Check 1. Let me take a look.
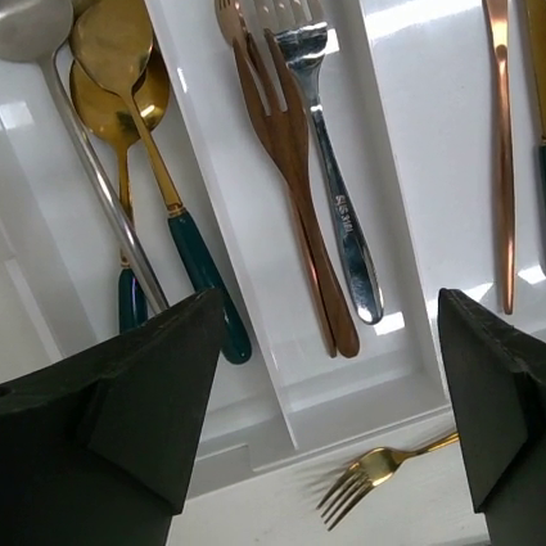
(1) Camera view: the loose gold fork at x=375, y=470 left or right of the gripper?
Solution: right
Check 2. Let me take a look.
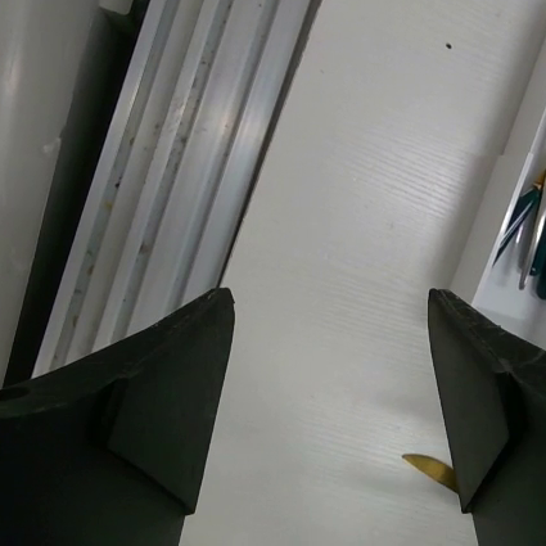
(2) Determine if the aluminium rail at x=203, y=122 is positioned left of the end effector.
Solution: yes
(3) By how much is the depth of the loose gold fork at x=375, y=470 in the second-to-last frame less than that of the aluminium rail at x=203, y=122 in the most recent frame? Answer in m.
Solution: 0.051 m
